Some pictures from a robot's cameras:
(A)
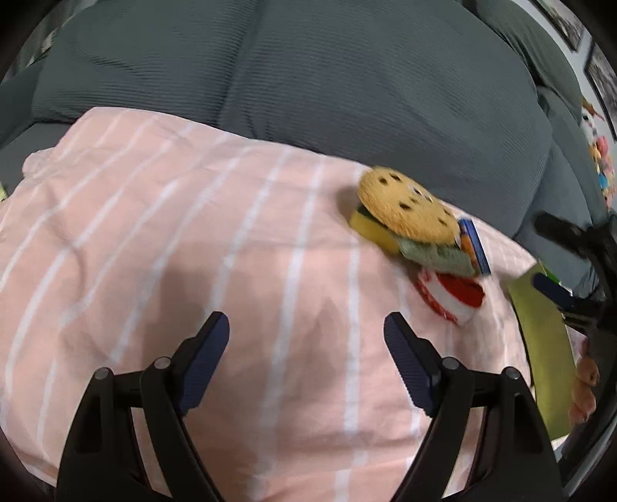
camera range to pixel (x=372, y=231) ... 255 millimetres
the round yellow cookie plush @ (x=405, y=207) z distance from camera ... 217 millimetres
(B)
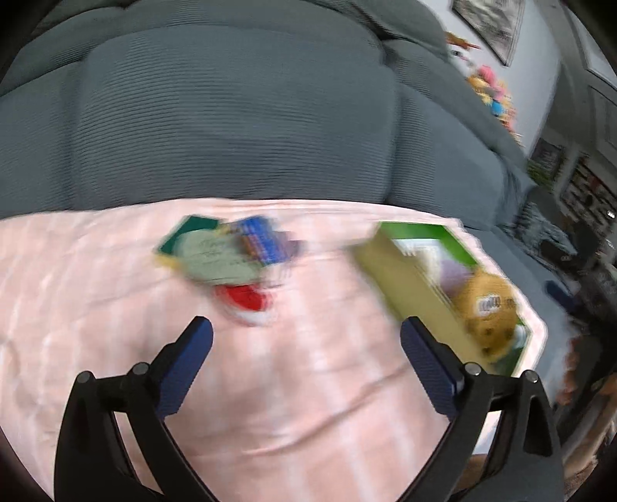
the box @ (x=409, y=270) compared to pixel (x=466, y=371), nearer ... pixel (x=466, y=371)
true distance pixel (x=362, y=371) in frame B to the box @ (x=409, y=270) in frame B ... 128 millimetres
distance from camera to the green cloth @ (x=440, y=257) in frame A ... 198 millimetres
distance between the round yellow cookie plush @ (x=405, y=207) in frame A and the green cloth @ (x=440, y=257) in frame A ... 60 millimetres
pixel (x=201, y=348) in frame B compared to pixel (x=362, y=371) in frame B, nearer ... pixel (x=201, y=348) in frame B
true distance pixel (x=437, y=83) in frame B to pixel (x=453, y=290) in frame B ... 689 millimetres
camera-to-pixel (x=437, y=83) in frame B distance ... 524 millimetres
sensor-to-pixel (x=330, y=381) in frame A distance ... 153 millimetres
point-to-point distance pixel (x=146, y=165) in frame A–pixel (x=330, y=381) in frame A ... 308 millimetres
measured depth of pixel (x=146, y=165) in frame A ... 231 millimetres
